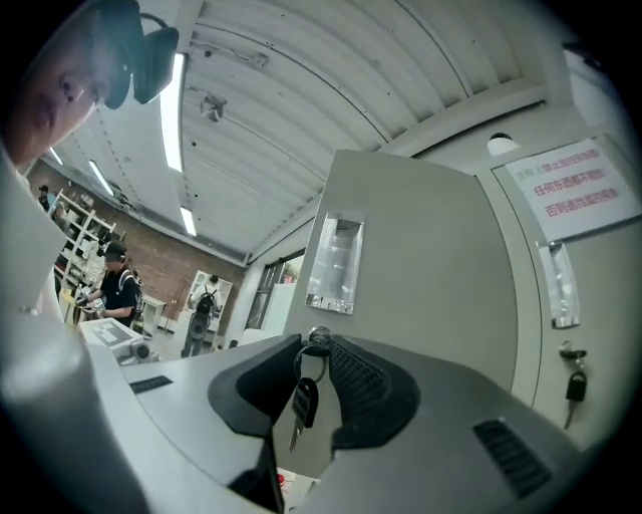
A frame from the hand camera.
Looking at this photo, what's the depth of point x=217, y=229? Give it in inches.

123.5

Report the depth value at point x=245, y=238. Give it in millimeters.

3319

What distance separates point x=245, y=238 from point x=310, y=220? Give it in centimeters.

213.4

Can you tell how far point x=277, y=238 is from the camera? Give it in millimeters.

2578

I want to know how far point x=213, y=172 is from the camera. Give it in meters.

1.555

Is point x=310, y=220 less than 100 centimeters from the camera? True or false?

false

